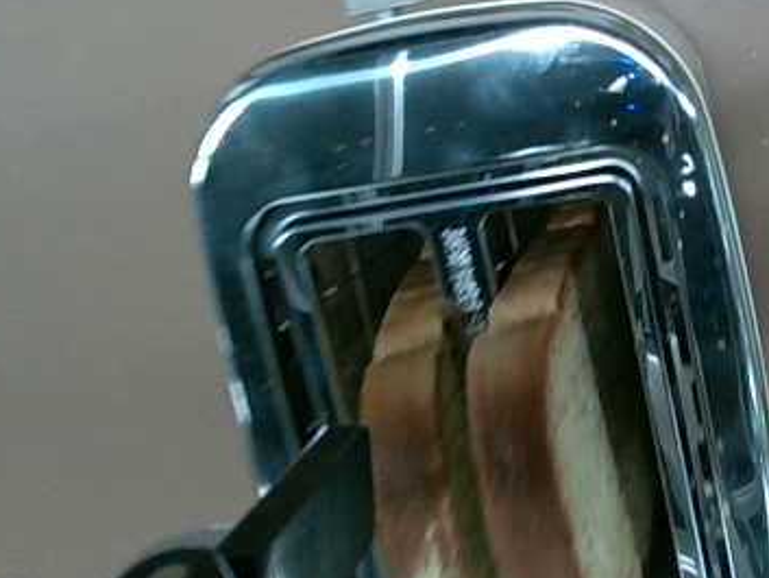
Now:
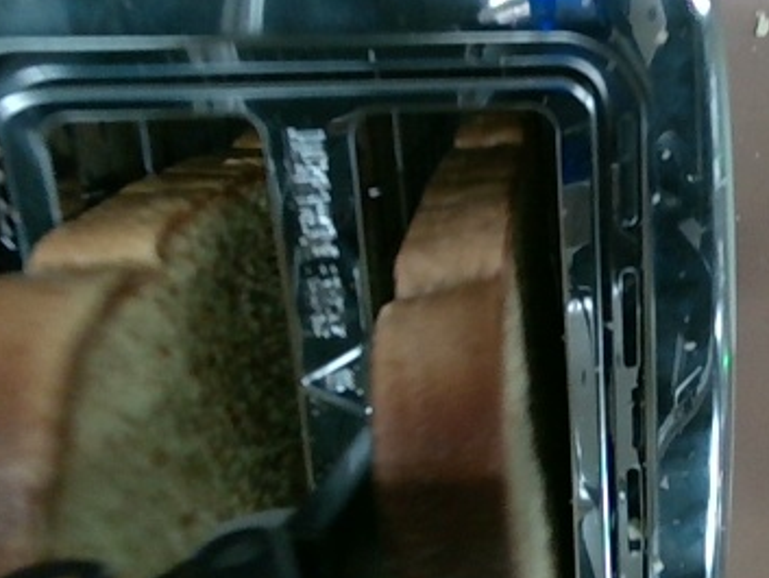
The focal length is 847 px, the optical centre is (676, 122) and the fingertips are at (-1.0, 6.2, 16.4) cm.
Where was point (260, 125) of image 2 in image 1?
[424, 230]
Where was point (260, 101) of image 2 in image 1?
[422, 215]
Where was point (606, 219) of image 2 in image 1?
[653, 266]
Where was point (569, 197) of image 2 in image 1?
[625, 255]
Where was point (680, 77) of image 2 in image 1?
[683, 162]
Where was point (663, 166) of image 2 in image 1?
[681, 223]
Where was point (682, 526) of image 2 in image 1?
[741, 479]
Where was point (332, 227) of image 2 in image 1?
[475, 291]
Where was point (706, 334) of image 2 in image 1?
[730, 333]
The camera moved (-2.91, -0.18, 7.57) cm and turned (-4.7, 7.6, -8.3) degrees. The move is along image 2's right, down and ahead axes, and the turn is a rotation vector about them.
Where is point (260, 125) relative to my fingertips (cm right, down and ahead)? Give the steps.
In image 1: (424, 230)
Lens distortion: small, but the shift is too small to rely on once the turn is undone
Estimated depth ≈ 14.6 cm
Right of the camera = (x − centre x) × depth / focal length = (260 − 676) × 14.6 / 847 = -7.2 cm
Down from the camera = (y − centre y) × depth / focal length = (125 − 122) × 14.6 / 847 = 0.1 cm
From the fingertips = (right, down, depth) − fingertips = (-7.2, 0.1, 14.6) − (-1.0, 6.2, 16.4) = (-6.2, -6.1, -1.8) cm
Between the fingers? no
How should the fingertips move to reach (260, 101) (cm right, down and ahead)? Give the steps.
In image 1: (422, 215)
Lens distortion: small, but the shift is too small to rely on once the turn is undone
Estimated depth ≈ 14.5 cm
Right of the camera = (x − centre x) × depth / focal length = (260 − 676) × 14.5 / 847 = -7.1 cm
Down from the camera = (y − centre y) × depth / focal length = (101 − 122) × 14.5 / 847 = -0.4 cm
From the fingertips = (right, down, depth) − fingertips = (-7.1, -0.4, 14.5) − (-1.0, 6.2, 16.4) = (-6.1, -6.6, -1.9) cm
Between the fingers? no
